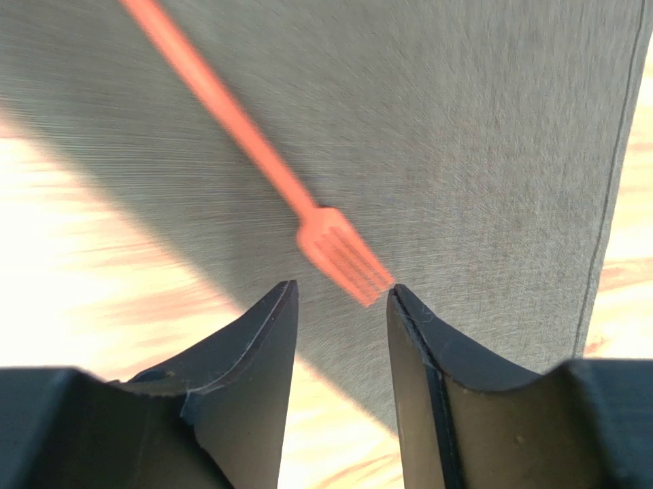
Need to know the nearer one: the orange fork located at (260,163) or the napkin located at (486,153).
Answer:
the orange fork
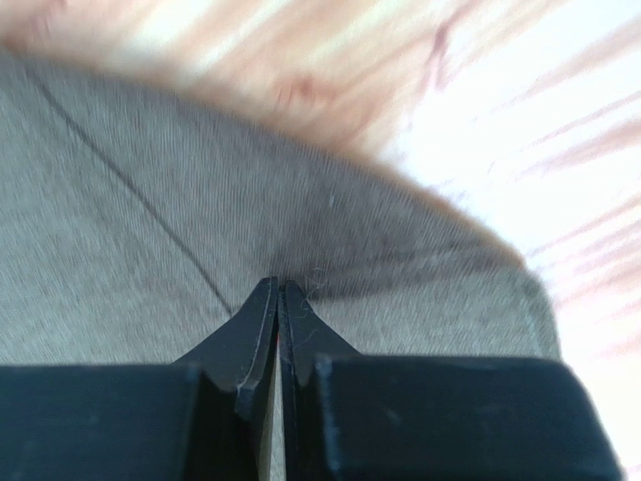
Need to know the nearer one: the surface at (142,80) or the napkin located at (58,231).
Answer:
the surface at (142,80)
